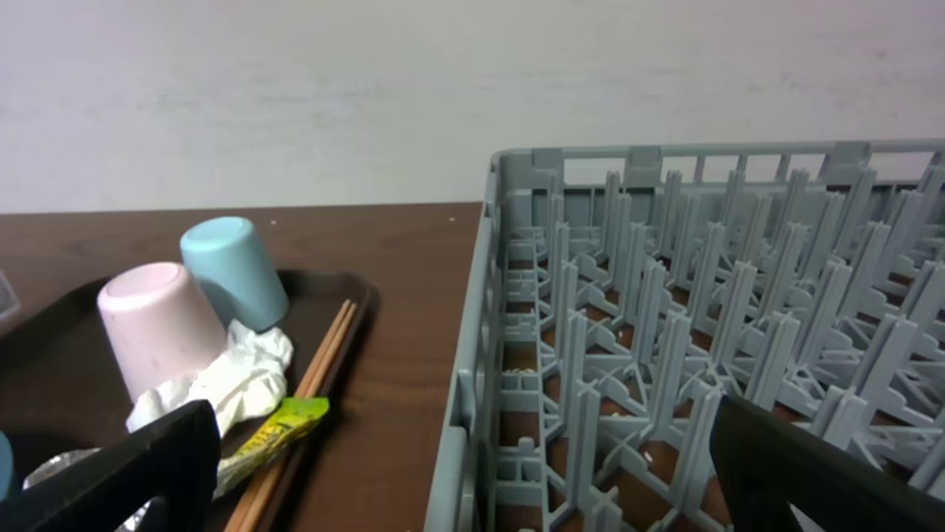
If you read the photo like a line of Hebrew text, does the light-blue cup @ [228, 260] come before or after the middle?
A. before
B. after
B
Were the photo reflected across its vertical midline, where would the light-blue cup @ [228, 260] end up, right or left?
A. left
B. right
B
